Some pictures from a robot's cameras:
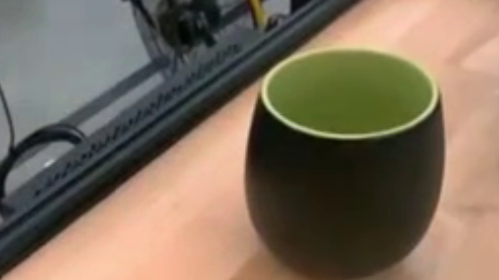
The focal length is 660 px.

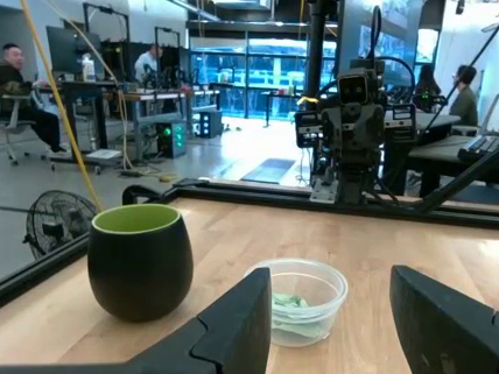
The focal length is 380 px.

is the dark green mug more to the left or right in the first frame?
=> Right
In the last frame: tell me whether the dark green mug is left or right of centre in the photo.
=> Left
